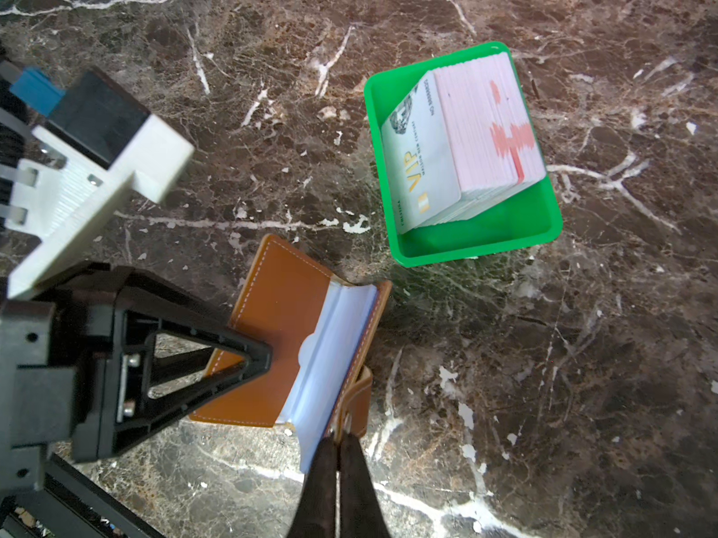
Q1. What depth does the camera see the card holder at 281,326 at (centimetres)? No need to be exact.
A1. Roughly 18cm

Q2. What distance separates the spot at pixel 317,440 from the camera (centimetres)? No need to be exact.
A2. Roughly 16cm

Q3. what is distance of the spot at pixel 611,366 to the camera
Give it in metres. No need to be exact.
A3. Roughly 0.20m

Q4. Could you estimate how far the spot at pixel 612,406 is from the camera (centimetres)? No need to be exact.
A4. Roughly 19cm

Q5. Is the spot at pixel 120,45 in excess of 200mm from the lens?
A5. Yes

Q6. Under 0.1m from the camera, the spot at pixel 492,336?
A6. No

